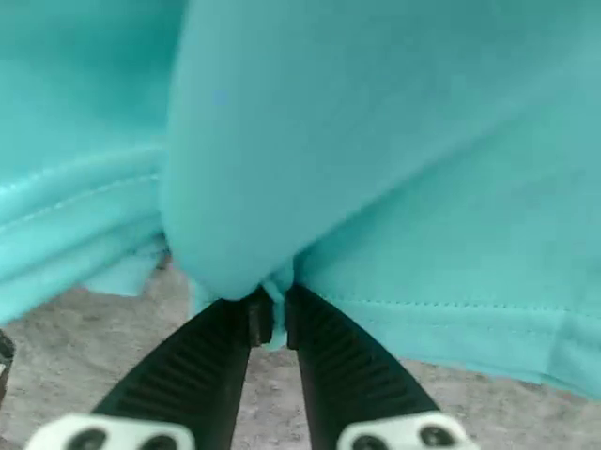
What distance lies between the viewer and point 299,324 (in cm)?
10.9

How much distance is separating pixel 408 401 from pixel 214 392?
1.53 inches

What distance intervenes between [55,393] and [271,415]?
7.7 centimetres

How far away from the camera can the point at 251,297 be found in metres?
0.121

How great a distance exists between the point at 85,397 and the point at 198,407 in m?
0.094

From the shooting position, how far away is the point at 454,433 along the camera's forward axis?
72 millimetres

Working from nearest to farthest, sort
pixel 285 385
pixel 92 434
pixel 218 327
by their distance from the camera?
pixel 92 434
pixel 218 327
pixel 285 385

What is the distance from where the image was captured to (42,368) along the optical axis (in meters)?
0.145

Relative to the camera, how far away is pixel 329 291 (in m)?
0.135

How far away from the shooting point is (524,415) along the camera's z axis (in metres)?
0.145

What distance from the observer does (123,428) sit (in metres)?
0.072

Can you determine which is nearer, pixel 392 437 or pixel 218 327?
pixel 392 437

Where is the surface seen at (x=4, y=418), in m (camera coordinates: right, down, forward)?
(-0.120, 0.076, 0.165)

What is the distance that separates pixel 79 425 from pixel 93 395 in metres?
0.093

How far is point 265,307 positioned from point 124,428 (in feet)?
0.171

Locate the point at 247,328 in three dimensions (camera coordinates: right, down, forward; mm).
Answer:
(-16, 27, 112)

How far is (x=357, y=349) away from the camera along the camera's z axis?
0.095 metres

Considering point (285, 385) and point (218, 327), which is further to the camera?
point (285, 385)

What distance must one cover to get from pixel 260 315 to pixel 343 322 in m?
0.025

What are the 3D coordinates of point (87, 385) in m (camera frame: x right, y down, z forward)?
(-0.077, 0.056, 0.147)

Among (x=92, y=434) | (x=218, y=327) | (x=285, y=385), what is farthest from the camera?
(x=285, y=385)

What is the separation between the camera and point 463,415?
0.147m
